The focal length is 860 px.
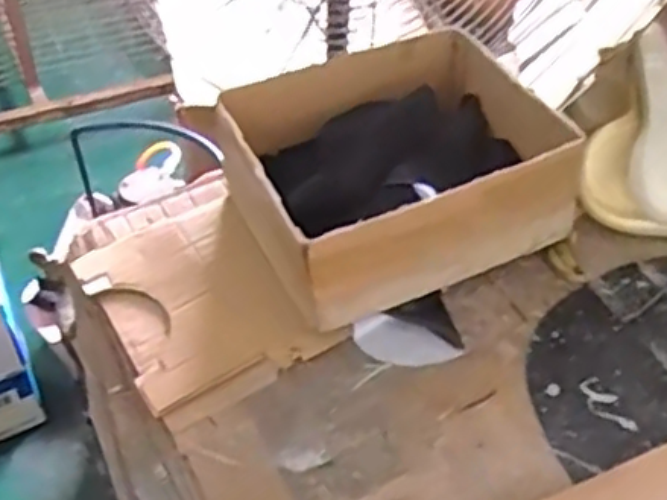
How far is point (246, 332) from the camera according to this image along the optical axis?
90.7 cm

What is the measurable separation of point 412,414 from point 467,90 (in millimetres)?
432

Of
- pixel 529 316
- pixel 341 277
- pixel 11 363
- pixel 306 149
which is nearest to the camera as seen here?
pixel 341 277

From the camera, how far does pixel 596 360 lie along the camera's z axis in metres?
0.882

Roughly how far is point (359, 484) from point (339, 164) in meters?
0.354

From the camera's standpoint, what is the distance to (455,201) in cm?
83.7

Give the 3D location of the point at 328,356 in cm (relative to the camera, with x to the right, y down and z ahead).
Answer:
(-0.5, 11.1, 89.5)

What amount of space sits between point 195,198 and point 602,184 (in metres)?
0.498

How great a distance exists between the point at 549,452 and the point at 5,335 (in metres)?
1.113

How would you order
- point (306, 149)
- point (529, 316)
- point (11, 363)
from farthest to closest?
1. point (11, 363)
2. point (306, 149)
3. point (529, 316)

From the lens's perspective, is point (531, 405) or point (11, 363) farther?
point (11, 363)

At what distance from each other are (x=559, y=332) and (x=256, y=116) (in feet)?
1.367

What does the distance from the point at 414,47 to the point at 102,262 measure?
454mm

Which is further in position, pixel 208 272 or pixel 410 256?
pixel 208 272

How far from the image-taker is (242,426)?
0.849 meters

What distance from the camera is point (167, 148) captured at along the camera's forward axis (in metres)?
1.545

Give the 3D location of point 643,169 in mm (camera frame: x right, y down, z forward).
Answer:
(339, -88, 933)

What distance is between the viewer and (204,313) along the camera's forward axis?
3.047 feet

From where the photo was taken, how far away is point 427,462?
2.628 feet

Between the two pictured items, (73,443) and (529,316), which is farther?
(73,443)

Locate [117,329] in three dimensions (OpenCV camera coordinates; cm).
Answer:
(-23.5, 8.6, 93.7)

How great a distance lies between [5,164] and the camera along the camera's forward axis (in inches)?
100.34

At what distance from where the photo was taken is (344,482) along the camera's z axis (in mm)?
796
